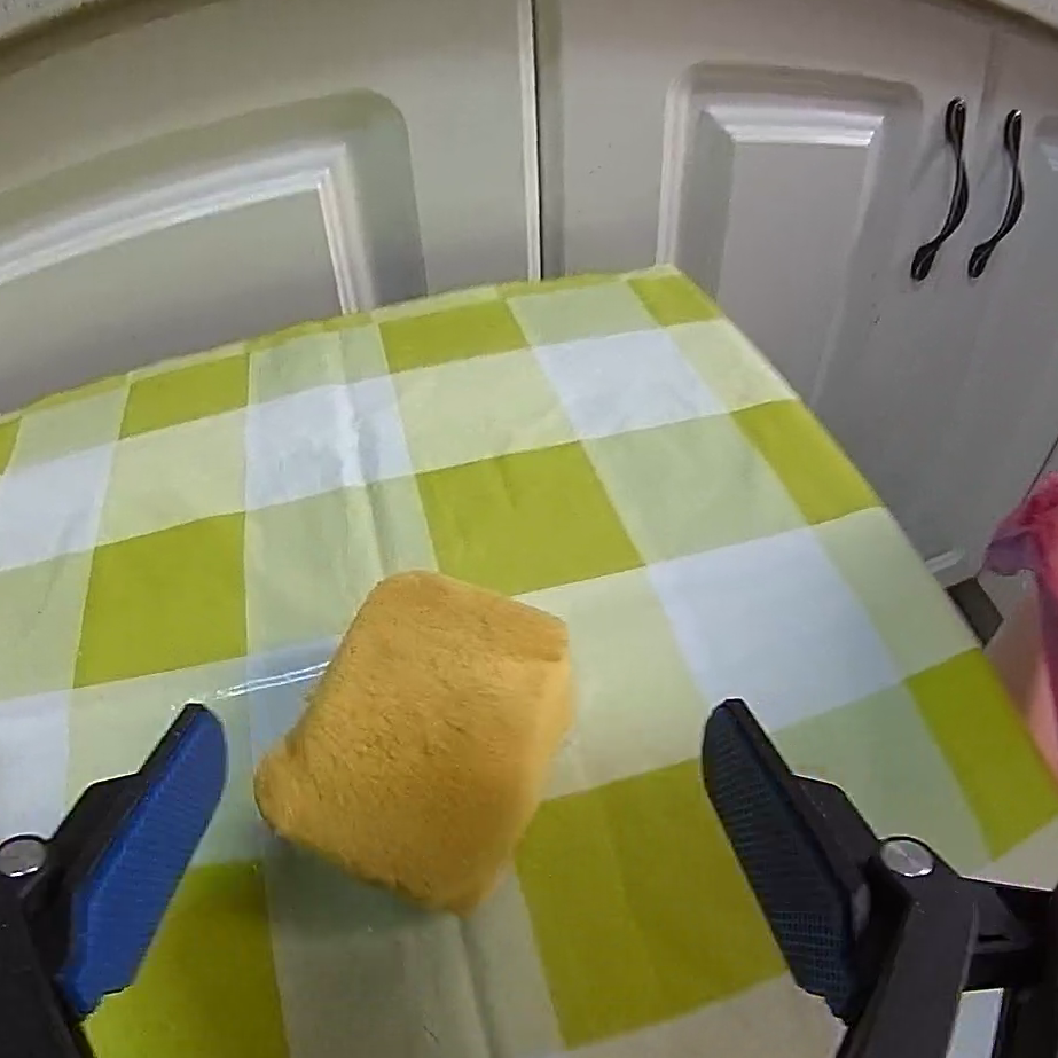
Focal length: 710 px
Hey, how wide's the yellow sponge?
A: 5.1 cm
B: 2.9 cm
A

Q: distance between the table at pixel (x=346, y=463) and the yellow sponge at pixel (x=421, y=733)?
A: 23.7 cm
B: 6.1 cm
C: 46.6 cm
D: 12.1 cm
D

